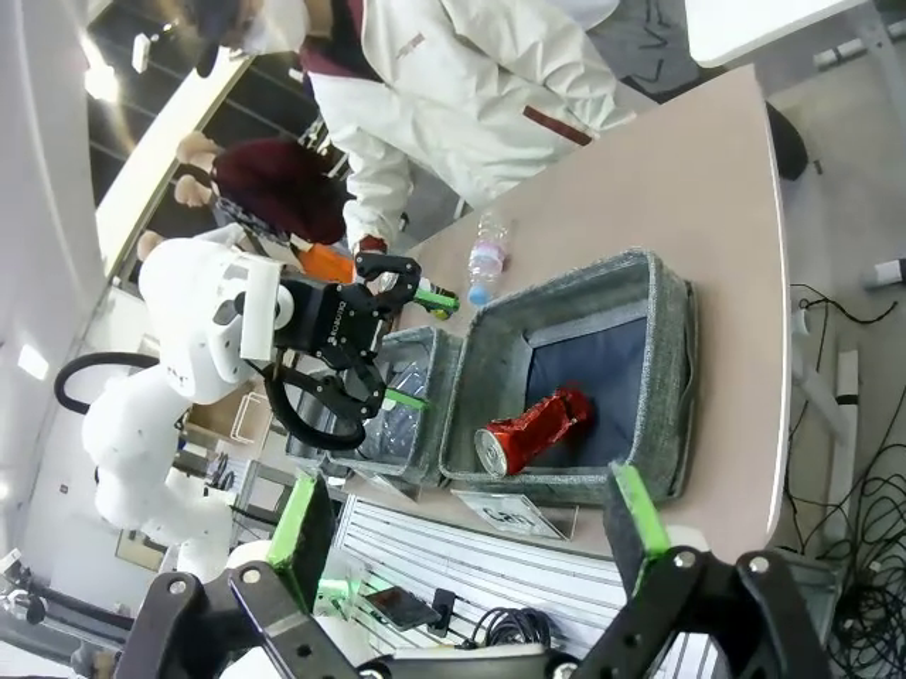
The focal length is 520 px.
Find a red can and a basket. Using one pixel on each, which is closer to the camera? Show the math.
Red can: pixel (530, 429), depth ≈ 49.4 cm
Basket: pixel (667, 340), depth ≈ 41.8 cm
Depths: 41.8 < 49.4
Answer: basket
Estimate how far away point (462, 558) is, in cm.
84.1
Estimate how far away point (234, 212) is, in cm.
219.2
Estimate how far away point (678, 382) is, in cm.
42.0
